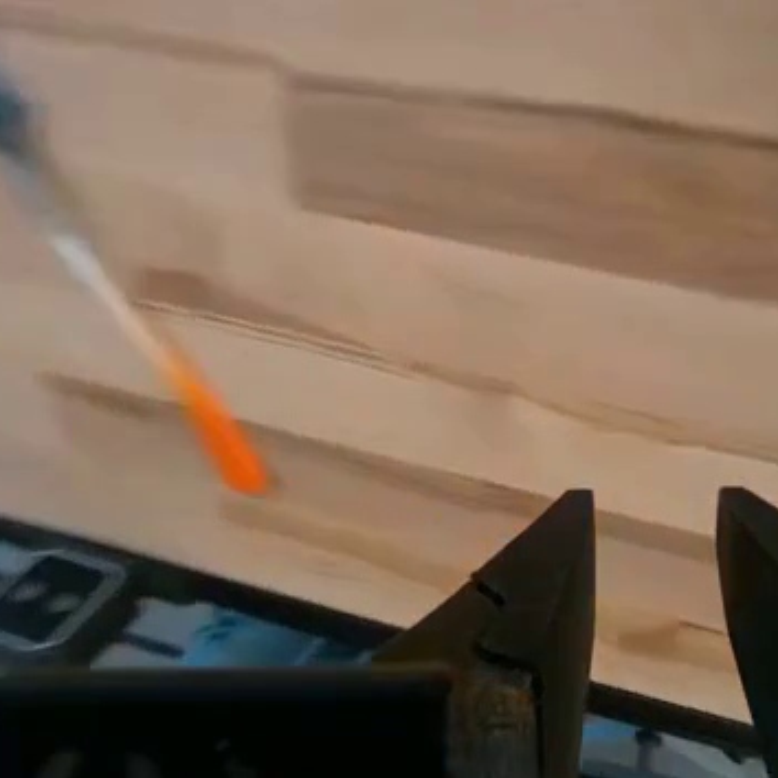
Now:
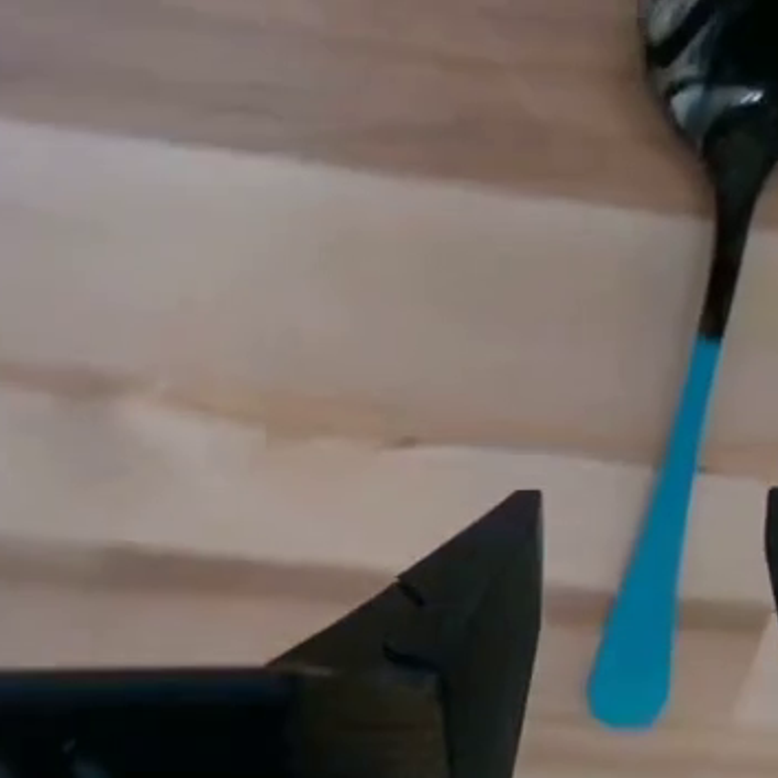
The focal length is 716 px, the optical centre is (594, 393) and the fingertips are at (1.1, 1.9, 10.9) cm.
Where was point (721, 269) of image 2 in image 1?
out of view
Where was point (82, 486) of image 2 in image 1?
[479, 445]
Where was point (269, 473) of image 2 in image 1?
[591, 450]
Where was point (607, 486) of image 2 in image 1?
out of view
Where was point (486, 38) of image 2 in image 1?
[759, 221]
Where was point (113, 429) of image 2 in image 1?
[504, 414]
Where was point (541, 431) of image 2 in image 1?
[762, 446]
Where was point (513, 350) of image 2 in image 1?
[750, 395]
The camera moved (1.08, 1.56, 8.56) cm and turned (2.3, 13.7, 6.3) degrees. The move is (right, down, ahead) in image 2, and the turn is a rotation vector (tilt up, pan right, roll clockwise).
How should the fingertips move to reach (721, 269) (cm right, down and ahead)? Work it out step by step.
Match in image 1: out of view, so can't triangulate
Estimated depth ≈ 13.1 cm
Right of the camera = (x - centre x) · depth / focal length = (721 - 594) · 13.1 / 716 = 2.3 cm
Down from the camera = (y - centre y) · depth / focal length = (269 - 393) · 13.1 / 716 = -2.3 cm
From the fingertips = (right, down, depth) - fingertips = (2.3, -2.3, 13.1) - (1.1, 1.9, 10.9) = (1.2, -4.2, 2.2) cm
Between the fingers? no
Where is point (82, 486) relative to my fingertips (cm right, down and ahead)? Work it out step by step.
Match in image 1: (479, 445)
Lens distortion: small
Corrected for the turn = (479, 445) rotated by (-2.3, -13.7, -6.3) degrees = (301, 502)
Shift in x = 301 - 82 = 219 px
Pixels from centre = 301 - 594 = -293 px
Depth = (focal length · move right - pixels from centre · move ahead) / shift = (716 · 1.08 - (-293) · 8.56) / 219 = (773.28 - (-2508.08)) / 219 = 3281.36 / 219 = 15.0 cm
Right of the camera ≈ -10.9 cm
Down from the camera ≈ 2.0 cm
From the fingertips = (right, down, depth) - fingertips = (-10.9, 2.0, 15.0) - (1.1, 1.9, 10.9) = (-12.0, 0.1, 4.1) cm
Between the fingers? no
